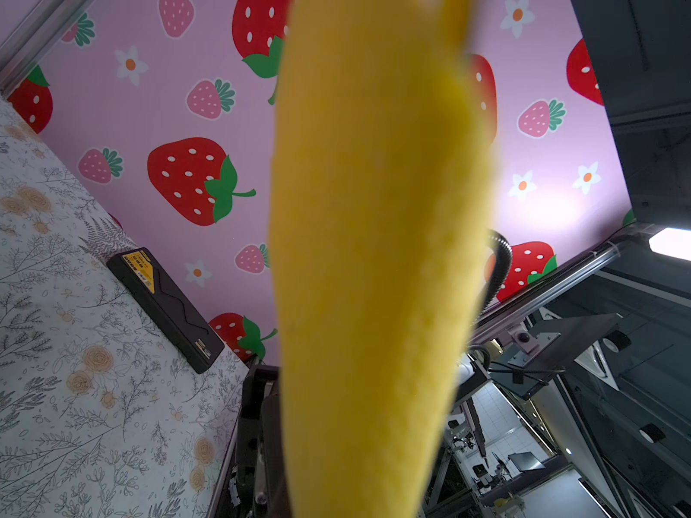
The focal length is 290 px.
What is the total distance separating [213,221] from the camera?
0.63m

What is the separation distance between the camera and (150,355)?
1.451ft

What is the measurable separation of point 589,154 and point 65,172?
1050 mm

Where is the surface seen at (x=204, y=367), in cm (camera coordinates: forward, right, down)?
(51.2, -26.3, 18.9)

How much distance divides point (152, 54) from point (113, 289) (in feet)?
1.38

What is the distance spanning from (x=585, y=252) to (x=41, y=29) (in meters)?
1.19

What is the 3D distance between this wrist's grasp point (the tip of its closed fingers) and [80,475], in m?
0.37

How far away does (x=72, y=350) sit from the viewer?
34.3 cm

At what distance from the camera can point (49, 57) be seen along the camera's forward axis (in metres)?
0.53

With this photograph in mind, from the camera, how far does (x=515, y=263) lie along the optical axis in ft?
2.37

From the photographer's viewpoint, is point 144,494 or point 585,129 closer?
point 144,494

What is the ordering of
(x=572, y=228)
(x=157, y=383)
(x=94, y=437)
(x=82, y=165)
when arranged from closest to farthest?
(x=94, y=437)
(x=157, y=383)
(x=82, y=165)
(x=572, y=228)

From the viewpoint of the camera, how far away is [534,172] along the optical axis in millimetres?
663

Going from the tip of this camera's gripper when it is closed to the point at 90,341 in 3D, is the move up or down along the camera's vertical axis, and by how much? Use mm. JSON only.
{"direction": "down", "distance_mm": 51}

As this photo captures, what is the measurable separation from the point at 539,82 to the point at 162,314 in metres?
0.83

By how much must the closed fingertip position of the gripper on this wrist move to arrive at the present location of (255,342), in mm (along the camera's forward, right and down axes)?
(625, -225, 145)

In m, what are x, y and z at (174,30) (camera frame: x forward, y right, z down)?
(0.537, -0.322, -0.398)

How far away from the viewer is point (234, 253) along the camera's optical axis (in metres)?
0.65

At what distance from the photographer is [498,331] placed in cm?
73.8

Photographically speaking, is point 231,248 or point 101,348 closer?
point 101,348

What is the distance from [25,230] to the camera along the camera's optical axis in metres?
0.38

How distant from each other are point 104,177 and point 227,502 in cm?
62.9

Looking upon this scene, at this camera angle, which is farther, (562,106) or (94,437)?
(562,106)

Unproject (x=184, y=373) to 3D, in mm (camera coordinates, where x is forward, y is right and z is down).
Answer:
(485, -285, 188)

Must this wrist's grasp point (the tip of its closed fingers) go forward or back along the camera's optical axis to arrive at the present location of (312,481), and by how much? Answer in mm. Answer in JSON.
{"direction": "back", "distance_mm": 27}

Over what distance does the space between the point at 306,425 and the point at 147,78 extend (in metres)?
0.71

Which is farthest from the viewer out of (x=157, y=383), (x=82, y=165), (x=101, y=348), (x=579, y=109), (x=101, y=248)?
(x=579, y=109)
